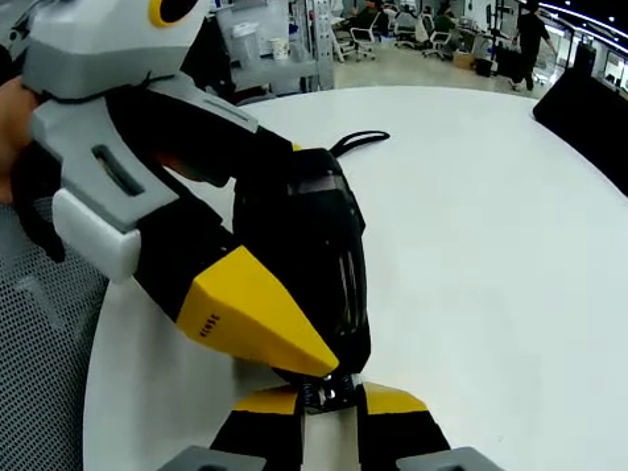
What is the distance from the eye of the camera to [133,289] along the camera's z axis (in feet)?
0.575

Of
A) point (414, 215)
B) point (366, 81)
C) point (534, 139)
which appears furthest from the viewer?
point (366, 81)

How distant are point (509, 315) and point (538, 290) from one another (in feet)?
0.118

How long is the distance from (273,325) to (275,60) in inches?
41.65

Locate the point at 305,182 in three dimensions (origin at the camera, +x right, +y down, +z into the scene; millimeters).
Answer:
(-3, -18, 95)

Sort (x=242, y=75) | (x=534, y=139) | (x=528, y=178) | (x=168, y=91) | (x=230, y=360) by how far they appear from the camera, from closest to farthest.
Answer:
1. (x=168, y=91)
2. (x=230, y=360)
3. (x=528, y=178)
4. (x=534, y=139)
5. (x=242, y=75)

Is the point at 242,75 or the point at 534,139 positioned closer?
the point at 534,139

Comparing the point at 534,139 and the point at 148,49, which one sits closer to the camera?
the point at 148,49

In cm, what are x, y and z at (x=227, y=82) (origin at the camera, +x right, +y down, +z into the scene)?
(-27.4, -48.7, 76.2)

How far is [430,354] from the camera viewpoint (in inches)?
5.00

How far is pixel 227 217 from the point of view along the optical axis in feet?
0.714

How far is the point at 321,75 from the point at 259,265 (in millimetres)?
906

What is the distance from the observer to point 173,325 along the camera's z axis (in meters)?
0.153

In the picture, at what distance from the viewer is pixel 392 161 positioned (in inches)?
9.85

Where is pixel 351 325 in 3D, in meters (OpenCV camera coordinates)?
(0.013, 0.031, 0.092)

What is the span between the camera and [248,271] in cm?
7.5

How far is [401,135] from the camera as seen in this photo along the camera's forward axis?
0.287 metres

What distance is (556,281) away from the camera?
142mm

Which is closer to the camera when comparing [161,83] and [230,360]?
[161,83]

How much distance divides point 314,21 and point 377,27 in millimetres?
4393

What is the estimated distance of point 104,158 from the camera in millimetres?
67

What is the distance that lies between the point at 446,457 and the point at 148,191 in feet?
0.353

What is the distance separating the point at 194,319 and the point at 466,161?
0.901ft
